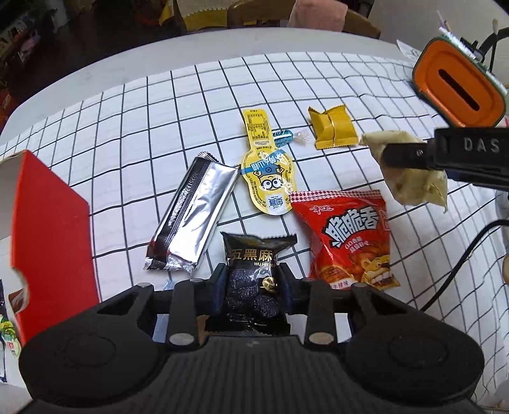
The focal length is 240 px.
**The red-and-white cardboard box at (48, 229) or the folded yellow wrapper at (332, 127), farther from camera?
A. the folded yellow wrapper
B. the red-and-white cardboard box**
A.

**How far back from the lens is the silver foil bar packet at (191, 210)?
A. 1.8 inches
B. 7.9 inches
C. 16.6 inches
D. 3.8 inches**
B.

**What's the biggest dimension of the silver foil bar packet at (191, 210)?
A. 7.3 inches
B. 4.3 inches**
B.

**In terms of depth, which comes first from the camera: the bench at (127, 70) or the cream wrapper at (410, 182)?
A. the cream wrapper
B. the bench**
A.

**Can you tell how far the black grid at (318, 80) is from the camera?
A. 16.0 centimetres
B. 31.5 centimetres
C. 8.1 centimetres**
B.

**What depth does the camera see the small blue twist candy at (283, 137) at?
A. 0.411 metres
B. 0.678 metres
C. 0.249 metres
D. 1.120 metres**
C.

